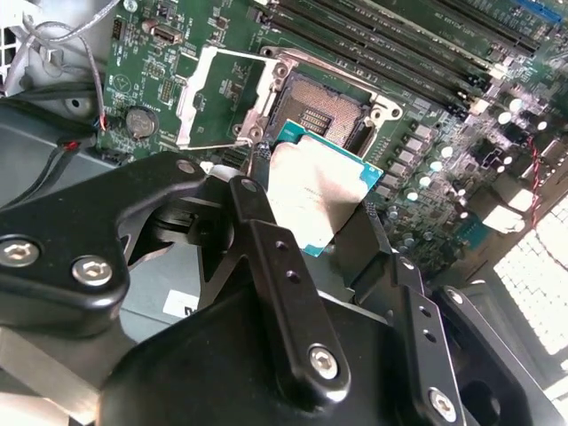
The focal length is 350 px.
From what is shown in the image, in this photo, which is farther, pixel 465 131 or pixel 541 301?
pixel 465 131

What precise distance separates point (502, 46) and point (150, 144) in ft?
0.80

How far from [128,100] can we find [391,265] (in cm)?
21.5

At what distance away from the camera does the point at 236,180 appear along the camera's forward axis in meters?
0.12

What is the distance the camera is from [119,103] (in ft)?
0.81

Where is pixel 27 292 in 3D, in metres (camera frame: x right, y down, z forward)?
(-0.041, 0.013, 0.055)

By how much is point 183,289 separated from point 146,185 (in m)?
0.13

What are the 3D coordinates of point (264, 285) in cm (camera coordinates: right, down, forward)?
(-0.4, 1.7, 7.7)

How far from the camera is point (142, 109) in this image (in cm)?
24.5

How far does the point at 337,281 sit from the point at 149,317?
0.15m

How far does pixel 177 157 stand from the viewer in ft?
0.35

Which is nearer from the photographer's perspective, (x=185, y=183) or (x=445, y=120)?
(x=185, y=183)

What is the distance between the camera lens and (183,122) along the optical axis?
0.643ft

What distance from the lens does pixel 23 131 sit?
0.849 ft

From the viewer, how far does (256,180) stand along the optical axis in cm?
12.5

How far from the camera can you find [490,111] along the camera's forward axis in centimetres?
23.5

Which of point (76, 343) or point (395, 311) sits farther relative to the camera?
point (395, 311)

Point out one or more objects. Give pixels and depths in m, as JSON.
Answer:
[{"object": "cpu cover", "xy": [206, 97], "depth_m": 0.242}]
